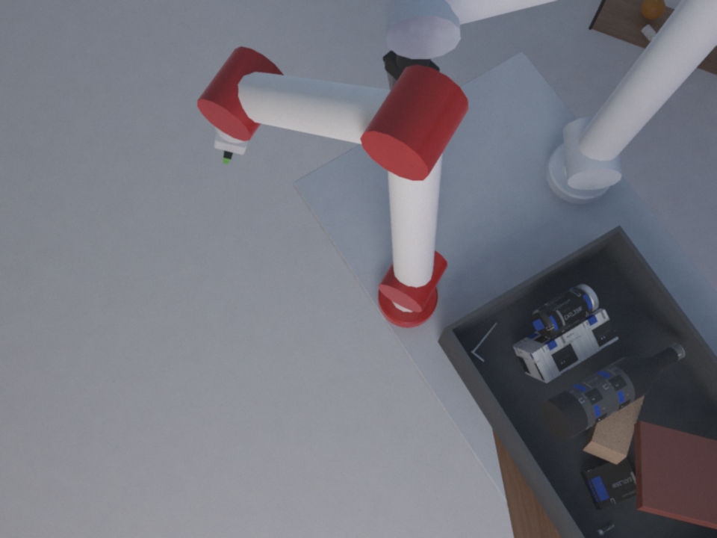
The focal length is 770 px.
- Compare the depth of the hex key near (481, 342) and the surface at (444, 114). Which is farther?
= hex key near (481, 342)
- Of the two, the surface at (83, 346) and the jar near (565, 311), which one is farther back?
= surface at (83, 346)
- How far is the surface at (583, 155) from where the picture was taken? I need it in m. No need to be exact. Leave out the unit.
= 1.5
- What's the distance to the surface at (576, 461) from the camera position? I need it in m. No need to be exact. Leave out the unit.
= 1.5
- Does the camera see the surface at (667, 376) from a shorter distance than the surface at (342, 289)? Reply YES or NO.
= YES
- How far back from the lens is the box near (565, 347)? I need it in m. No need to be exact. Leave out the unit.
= 1.4
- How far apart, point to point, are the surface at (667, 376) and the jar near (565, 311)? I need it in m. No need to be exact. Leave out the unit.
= 0.3
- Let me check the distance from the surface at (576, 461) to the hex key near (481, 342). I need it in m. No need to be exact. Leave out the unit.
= 0.3
